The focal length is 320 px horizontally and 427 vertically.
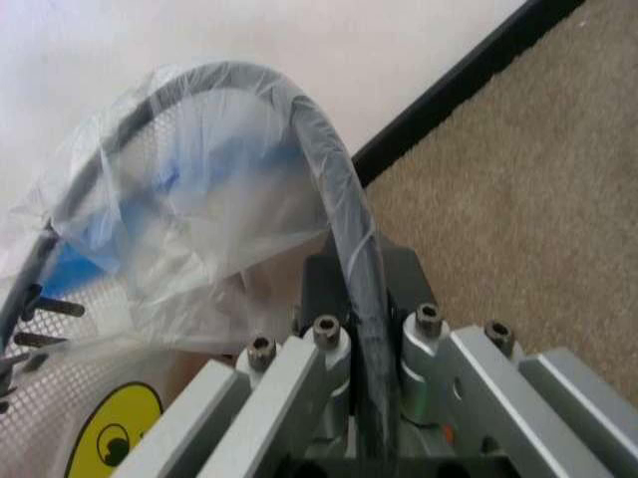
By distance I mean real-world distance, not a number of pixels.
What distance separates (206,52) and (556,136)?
407 mm

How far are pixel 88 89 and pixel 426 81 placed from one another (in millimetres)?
404

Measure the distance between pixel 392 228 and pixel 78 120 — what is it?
39.7cm

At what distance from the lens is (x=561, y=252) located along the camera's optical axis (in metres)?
0.332

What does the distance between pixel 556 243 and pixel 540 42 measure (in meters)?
0.219

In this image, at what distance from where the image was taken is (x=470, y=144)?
0.432 metres

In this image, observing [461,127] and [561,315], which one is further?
[461,127]

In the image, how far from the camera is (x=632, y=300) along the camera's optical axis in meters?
0.287

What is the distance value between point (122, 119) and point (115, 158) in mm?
17

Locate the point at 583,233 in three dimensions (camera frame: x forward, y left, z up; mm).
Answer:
(327, -274, 6)

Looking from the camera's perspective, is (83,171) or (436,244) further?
(436,244)

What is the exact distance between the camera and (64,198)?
0.176m

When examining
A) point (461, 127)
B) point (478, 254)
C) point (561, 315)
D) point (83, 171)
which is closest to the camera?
point (83, 171)

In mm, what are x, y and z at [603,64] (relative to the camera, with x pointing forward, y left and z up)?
(373, -336, 155)

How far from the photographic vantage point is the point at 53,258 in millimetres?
179

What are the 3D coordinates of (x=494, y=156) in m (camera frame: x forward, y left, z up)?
(0.407, -0.227, 0.080)

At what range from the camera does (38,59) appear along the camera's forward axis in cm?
31.9

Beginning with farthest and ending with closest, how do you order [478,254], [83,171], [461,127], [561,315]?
[461,127] > [478,254] > [561,315] > [83,171]

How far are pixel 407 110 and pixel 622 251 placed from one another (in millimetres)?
263

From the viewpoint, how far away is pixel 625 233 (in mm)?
308

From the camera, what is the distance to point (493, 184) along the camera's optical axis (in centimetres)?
39.7

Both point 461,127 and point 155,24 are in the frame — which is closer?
point 155,24

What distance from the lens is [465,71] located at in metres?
0.429
